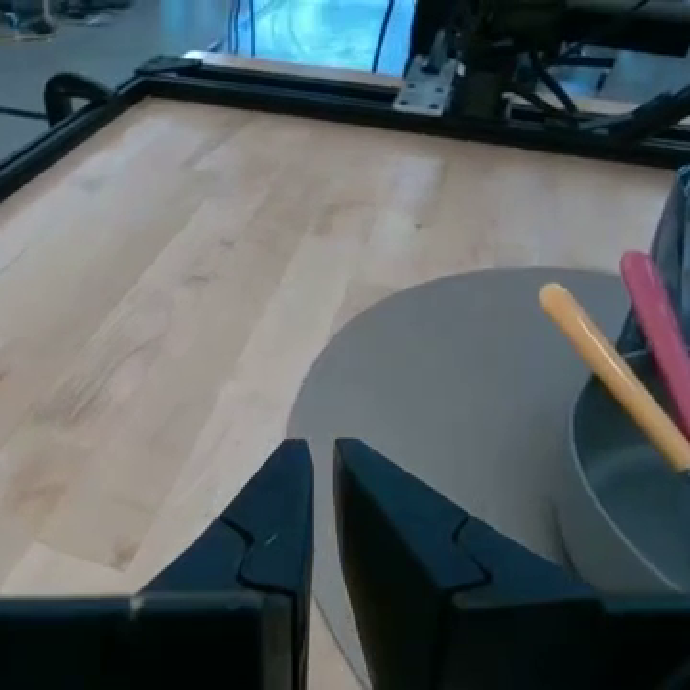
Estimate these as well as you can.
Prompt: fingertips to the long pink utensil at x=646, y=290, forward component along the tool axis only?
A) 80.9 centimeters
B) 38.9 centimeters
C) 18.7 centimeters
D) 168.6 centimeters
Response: C

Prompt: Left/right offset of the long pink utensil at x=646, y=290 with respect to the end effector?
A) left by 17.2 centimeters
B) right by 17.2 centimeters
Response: B

